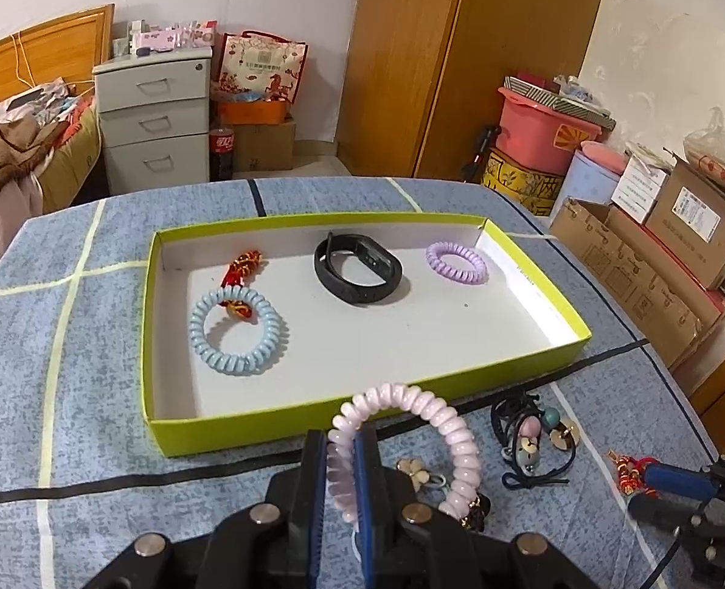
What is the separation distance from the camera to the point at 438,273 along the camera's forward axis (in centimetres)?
29.6

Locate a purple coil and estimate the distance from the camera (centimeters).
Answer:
(457, 263), 31.4 centimeters

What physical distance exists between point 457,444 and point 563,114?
1076mm

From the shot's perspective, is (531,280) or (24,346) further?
(531,280)

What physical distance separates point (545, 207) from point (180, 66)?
124.3 centimetres

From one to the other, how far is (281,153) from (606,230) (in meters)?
1.319

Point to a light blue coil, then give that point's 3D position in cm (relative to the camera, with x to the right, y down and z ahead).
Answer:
(238, 330), at (-7.4, 2.1, 21.3)

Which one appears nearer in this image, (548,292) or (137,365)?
(137,365)

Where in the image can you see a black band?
(359, 269)

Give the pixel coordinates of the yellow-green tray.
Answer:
[303,351]

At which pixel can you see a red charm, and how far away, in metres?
(244, 266), 0.246 metres

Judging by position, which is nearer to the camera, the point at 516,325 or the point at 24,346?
the point at 24,346

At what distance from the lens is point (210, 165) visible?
1362mm

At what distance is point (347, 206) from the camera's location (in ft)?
1.146

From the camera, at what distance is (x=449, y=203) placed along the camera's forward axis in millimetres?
404

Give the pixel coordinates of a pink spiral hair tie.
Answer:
[441, 418]

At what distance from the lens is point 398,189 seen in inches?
15.83

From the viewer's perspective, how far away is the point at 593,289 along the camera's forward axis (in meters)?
0.344

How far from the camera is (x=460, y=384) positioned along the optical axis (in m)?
0.189

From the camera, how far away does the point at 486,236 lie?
33.1cm

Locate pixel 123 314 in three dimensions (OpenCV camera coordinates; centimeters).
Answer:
(-15.2, 0.9, 20.4)

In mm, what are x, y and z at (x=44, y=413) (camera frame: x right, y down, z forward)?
(-172, 58, 140)

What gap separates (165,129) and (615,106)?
1.484m
